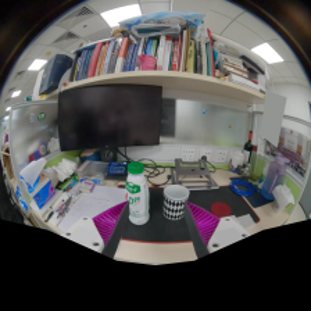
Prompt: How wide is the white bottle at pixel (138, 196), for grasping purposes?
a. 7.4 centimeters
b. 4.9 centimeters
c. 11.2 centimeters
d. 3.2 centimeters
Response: b

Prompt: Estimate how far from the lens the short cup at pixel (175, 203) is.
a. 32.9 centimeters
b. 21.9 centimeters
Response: a

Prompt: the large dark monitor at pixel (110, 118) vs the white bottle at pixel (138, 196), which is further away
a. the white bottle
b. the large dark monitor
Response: b

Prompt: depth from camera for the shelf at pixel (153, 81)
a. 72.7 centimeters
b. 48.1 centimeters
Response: b

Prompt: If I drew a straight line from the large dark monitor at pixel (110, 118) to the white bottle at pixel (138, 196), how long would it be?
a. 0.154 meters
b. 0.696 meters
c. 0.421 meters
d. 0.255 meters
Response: c

